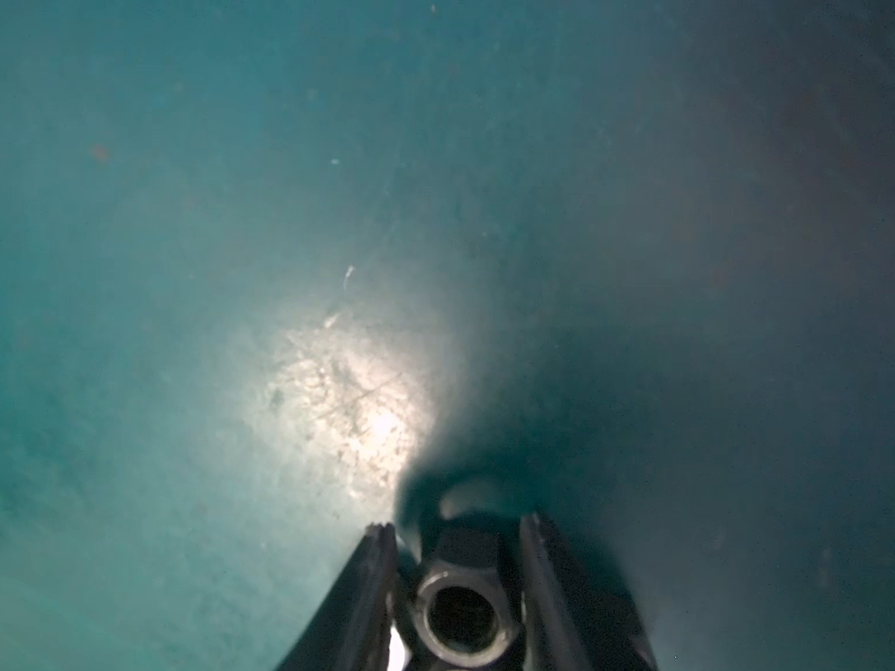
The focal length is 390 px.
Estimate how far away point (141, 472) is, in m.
0.112
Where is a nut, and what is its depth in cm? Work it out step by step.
Pixel: (466, 620)
Edge pixels: (412, 612), (504, 587)
Size in the image = √((504 - 412)² + (612 - 587)²) = 95 px
Actual size ≈ 2.1 cm
Depth = focal length · actual size / size in the image = 390 · 2.1 / 95 = 8.6 cm
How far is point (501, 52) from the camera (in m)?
0.081
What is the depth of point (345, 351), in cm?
9.6
